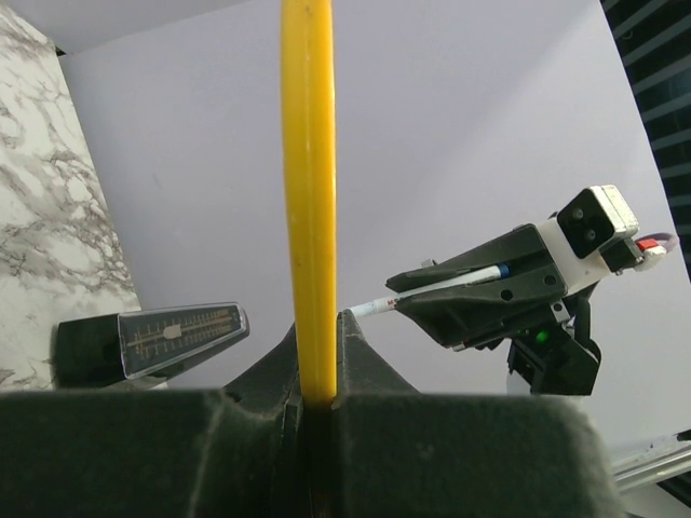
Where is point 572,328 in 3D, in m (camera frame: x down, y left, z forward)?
(0.061, -0.211, 0.395)

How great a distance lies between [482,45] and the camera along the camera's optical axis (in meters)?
0.770

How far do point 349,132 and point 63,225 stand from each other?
47.1 centimetres

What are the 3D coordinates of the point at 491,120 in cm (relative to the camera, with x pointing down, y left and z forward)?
(-26.4, -26.4, 77.3)

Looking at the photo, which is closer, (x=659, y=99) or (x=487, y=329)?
(x=487, y=329)

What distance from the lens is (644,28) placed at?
2.395 m

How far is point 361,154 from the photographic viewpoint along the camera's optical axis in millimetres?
764

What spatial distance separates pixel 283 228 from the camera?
76.7 cm

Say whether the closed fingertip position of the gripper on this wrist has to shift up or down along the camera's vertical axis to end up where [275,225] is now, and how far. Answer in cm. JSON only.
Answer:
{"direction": "up", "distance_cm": 9.0}

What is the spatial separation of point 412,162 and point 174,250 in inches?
18.04

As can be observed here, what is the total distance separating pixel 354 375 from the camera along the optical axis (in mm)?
87

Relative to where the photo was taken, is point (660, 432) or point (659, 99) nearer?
point (660, 432)

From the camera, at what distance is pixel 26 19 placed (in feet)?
2.110

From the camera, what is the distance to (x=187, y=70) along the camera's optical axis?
0.758 m

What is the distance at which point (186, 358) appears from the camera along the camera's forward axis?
0.490 m

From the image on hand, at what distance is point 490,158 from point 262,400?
0.786 meters

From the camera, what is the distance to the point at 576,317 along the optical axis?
0.394 metres

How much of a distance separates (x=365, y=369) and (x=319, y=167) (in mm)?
48

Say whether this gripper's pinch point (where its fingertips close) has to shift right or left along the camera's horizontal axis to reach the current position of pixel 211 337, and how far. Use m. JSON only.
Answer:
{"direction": "left", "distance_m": 0.156}

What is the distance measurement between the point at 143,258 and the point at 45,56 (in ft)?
1.139

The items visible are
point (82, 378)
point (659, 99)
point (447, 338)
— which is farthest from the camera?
point (659, 99)

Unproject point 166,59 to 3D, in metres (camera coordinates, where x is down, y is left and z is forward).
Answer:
(-0.369, 0.328, 0.756)

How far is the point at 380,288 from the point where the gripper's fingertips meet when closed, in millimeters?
625

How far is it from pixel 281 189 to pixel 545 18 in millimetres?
583

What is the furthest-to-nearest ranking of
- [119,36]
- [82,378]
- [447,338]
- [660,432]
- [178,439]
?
[660,432] > [119,36] > [82,378] > [447,338] > [178,439]

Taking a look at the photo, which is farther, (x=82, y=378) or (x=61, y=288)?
(x=61, y=288)

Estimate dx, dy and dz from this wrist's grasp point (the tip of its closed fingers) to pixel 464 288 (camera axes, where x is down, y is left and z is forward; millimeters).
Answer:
(-2, -85, 135)
